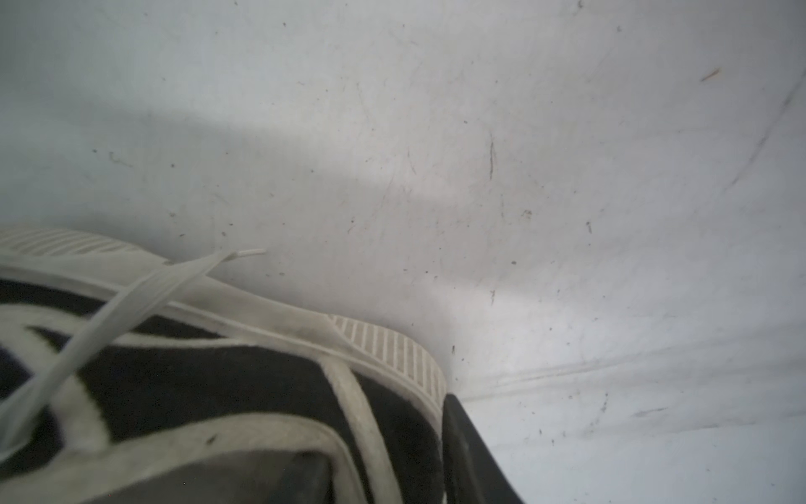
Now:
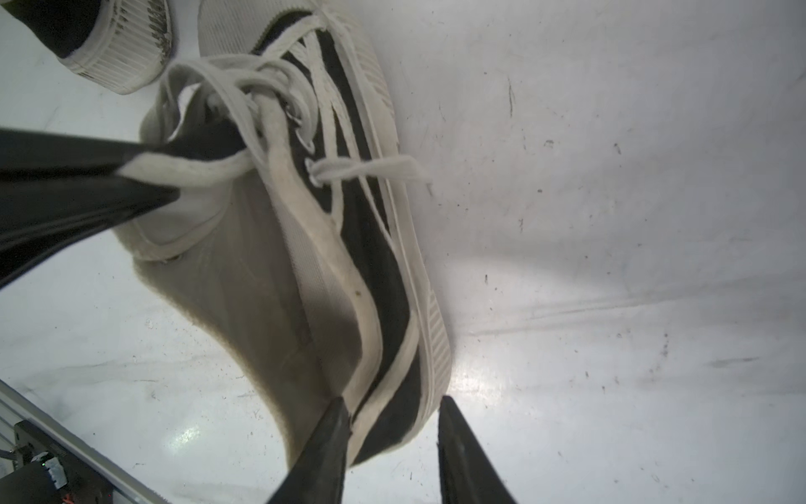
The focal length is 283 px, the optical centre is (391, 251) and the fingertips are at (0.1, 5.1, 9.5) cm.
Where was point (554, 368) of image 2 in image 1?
[513, 428]
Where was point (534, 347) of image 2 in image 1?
[497, 411]
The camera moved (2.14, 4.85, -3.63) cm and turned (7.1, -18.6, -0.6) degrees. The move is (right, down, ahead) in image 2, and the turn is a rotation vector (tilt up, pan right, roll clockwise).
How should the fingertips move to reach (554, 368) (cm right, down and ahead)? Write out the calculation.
Same point in image 1: (513, 428)
Lens distortion: small
Without the rotation = (513, 428) rotated by (-7.1, 18.6, 0.6) degrees = (666, 539)
Disparity in y = 539 - 368 = 171 px
Pixels from centre = 539 - 251 = 288 px
Depth = (focal length * move down - pixels from centre * move ahead) / disparity = (283 * 4.85 - 288 * (-3.63)) / 171 = (1372.55 - (-1045.44)) / 171 = 2417.99 / 171 = 14.1 cm
Right of the camera ~ 8.1 cm
Down from the camera ~ 5.5 cm
Offset = (right, down, depth) - fingertips = (8.1, 5.5, 14.1) - (0.1, 5.1, 9.5) = (8.0, 0.4, 4.6) cm
Would closing now pinch that exact spot? no
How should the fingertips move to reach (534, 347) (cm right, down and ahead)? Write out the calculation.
Same point in image 1: (497, 411)
Lens distortion: small
Without the rotation = (497, 411) rotated by (-7.1, 18.6, 0.6) degrees = (637, 507)
Disparity in y = 507 - 347 = 160 px
Pixels from centre = 507 - 251 = 256 px
Depth = (focal length * move down - pixels from centre * move ahead) / disparity = (283 * 4.85 - 256 * (-3.63)) / 160 = (1372.55 - (-929.28)) / 160 = 2301.83 / 160 = 14.4 cm
Right of the camera ~ 7.3 cm
Down from the camera ~ 4.6 cm
Offset = (right, down, depth) - fingertips = (7.3, 4.6, 14.4) - (0.1, 5.1, 9.5) = (7.2, -0.5, 4.9) cm
Would closing now pinch that exact spot? no
